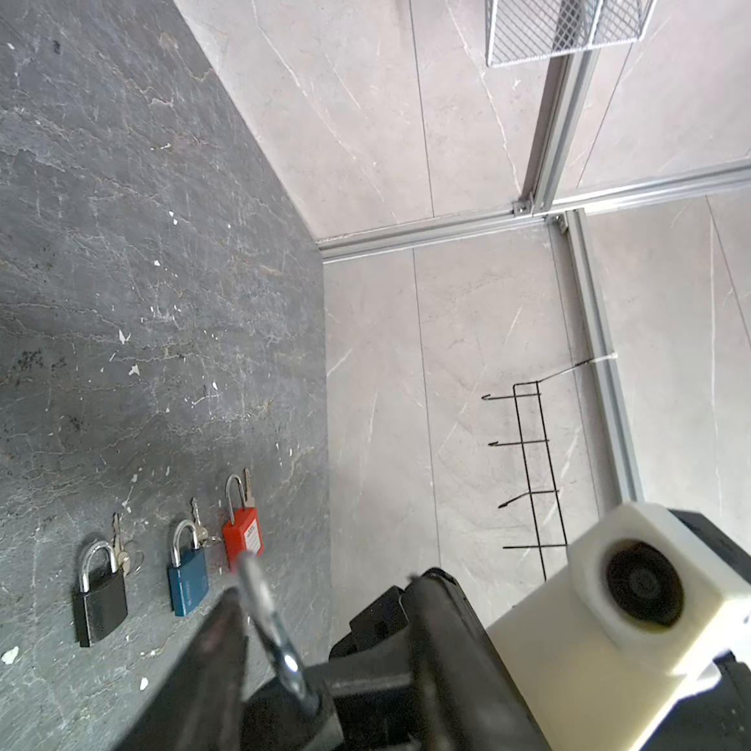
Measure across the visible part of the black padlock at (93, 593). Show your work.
Real size ≈ 2.7 cm
Edges: (77, 595), (124, 590)
Size in the image = √((124 − 77)² + (595 − 590)²) = 47 px
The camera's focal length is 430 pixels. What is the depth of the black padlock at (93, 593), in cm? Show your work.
Distance = focal length × real size ÷ size in the image = 430 × 2.7 ÷ 47 = 24.7 cm
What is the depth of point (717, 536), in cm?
13.0
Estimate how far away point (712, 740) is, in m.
0.156
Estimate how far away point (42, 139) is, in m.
0.262
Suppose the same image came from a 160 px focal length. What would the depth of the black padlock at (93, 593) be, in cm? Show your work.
Distance = focal length × real size ÷ size in the image = 160 × 2.7 ÷ 47 = 9.2 cm
